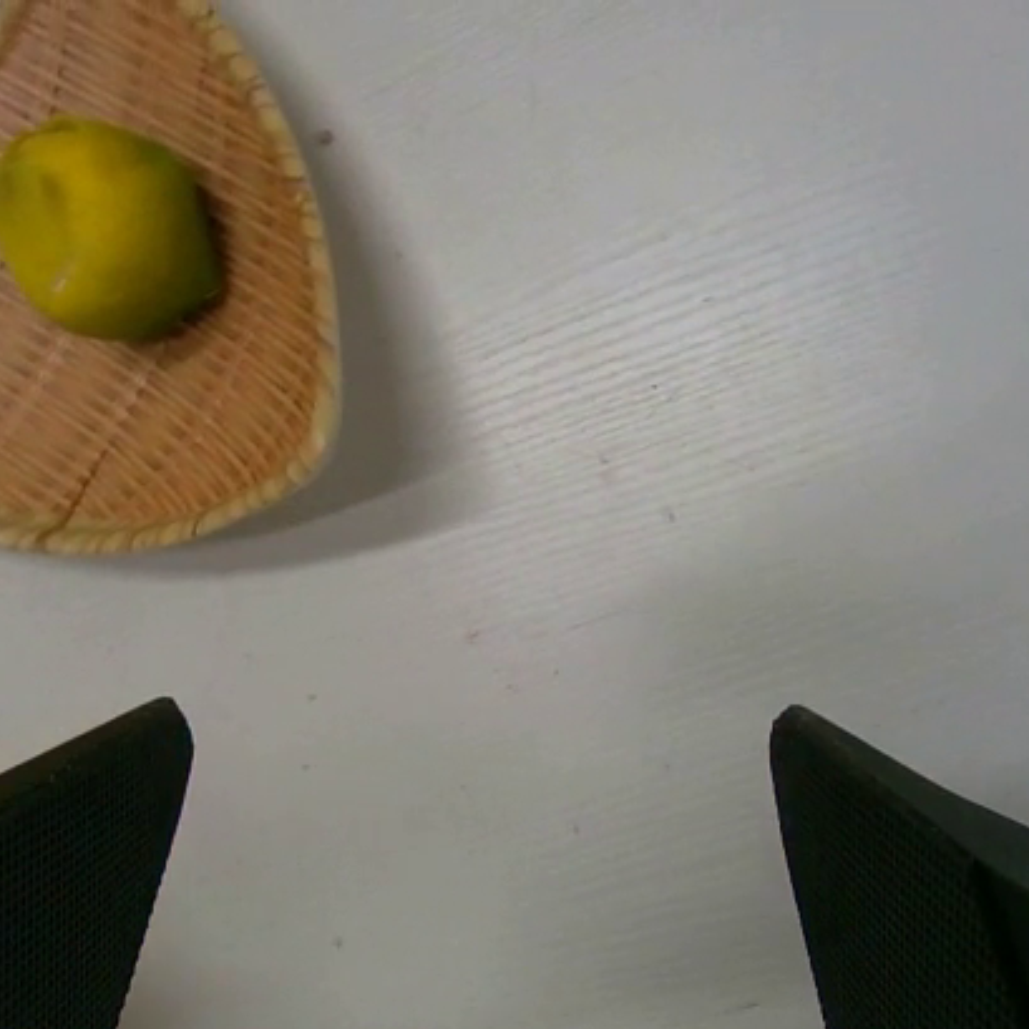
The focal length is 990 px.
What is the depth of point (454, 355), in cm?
32.9
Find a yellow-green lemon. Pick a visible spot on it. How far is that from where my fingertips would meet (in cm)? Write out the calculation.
Where the fingertips would meet: pixel (477, 728), depth ≈ 14.9 cm
Yellow-green lemon: pixel (99, 227), depth ≈ 29.9 cm
Forward = object depth − fingertip depth = 29.9 − 14.9 = 15.0 cm
Right of the fingertips ≈ -12.2 cm
Down from the fingertips ≈ -13.6 cm
Total distance = √(forward² + right² + down²) = √(15.0² + (-12.2)² + (-13.6)²) = 23.6 cm
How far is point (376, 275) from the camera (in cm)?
33.5
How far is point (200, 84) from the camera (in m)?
0.326
